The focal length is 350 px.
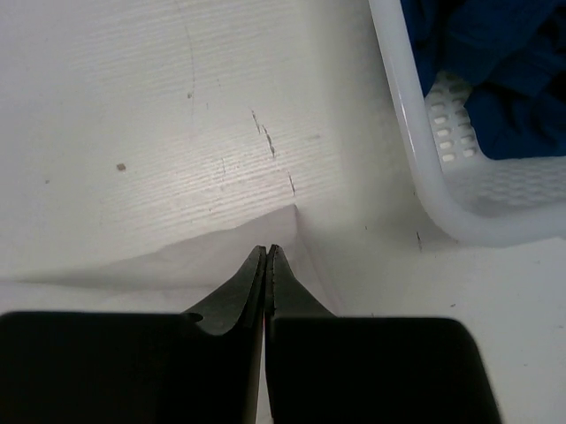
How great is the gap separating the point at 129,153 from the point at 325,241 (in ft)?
0.52

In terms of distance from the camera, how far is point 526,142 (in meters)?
0.23

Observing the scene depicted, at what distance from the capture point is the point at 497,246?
15.9 cm

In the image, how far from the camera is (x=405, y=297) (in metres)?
0.26

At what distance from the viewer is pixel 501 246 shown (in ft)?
0.52

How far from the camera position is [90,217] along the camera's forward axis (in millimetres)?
255

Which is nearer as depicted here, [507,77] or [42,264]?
[507,77]

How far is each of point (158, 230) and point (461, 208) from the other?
200 mm

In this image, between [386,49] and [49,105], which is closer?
[386,49]

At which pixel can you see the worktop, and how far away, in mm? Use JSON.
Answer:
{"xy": [133, 87], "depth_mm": 253}

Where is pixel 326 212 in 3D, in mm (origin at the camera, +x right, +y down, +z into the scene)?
(32, -4, 259)

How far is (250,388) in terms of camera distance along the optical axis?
0.232ft

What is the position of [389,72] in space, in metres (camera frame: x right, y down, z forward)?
(0.049, -0.066, 0.157)

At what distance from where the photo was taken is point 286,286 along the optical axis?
3.90 inches

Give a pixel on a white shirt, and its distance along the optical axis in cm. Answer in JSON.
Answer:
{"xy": [208, 254], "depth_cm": 25.7}

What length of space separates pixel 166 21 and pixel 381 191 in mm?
203

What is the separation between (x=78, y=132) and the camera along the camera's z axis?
9.95 inches

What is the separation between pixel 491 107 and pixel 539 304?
15.4 centimetres

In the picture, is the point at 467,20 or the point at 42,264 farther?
the point at 42,264
